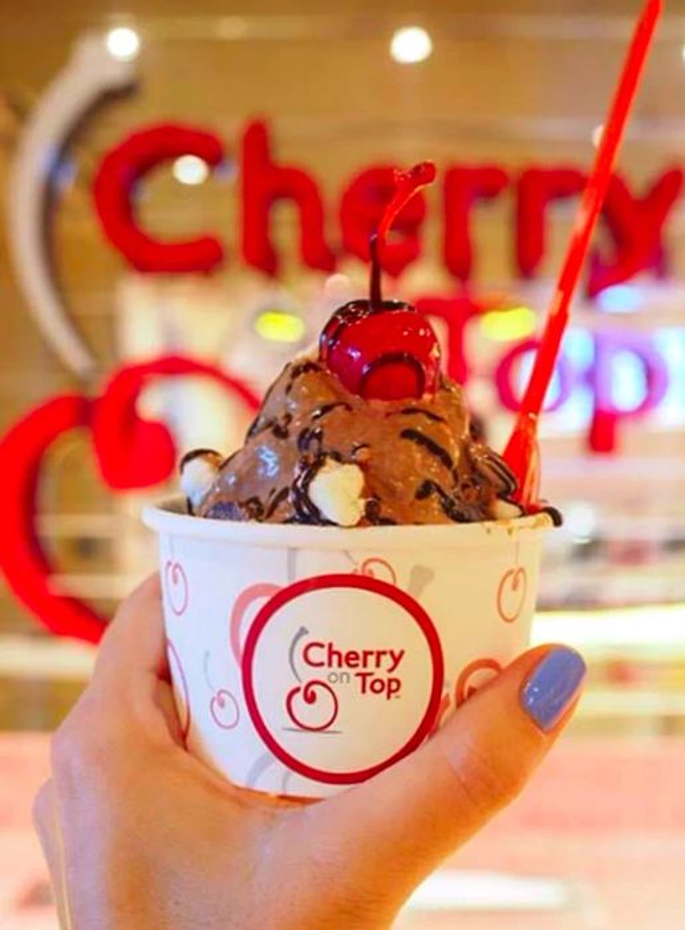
Prompt: Confirm or deny: the marshmallow located at [339, 493] is wider than 3 cm. Reply YES or NO.
Response: NO

Prompt: What's the depth of the maraschino cherry in this frame? A rough figure will do.
Response: about 46 cm

Prompt: ok so the paper ice cream cup located at [335, 637] or the maraschino cherry, which is the big one
Response: the paper ice cream cup

